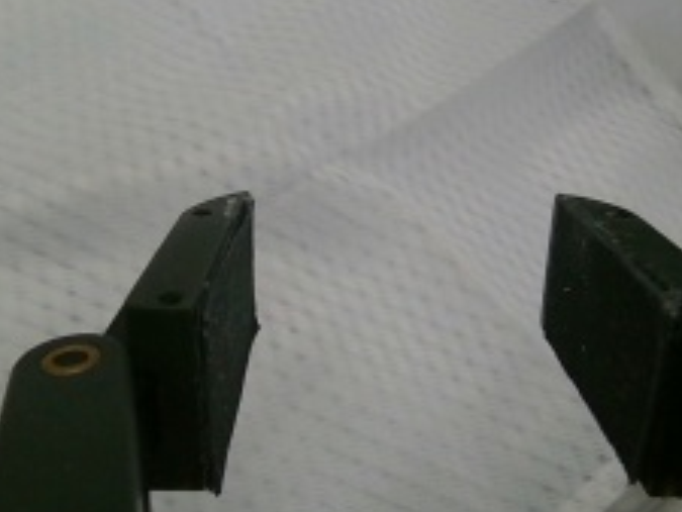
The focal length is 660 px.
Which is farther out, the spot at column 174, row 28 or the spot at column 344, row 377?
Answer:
the spot at column 174, row 28
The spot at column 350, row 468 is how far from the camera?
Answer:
17.4 centimetres
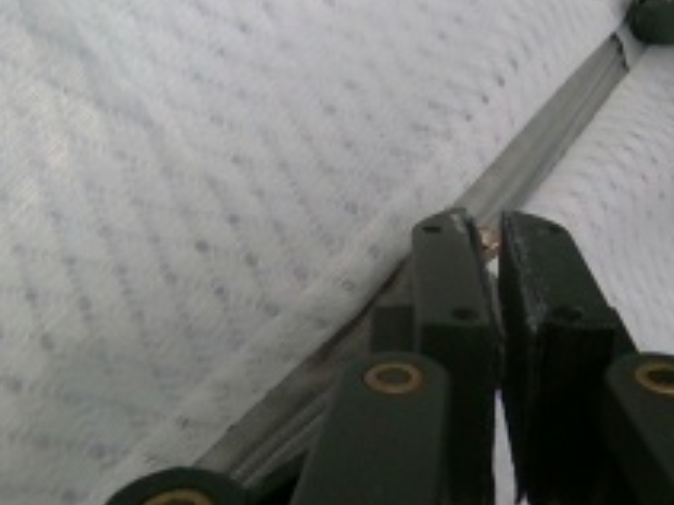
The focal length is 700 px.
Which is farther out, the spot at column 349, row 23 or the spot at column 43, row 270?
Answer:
the spot at column 349, row 23
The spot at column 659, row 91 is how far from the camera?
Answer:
18.6 centimetres
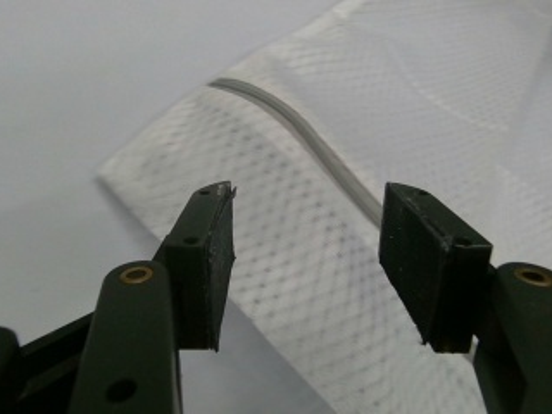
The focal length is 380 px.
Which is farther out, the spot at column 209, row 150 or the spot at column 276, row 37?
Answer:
the spot at column 276, row 37
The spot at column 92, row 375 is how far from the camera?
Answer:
4.9 centimetres
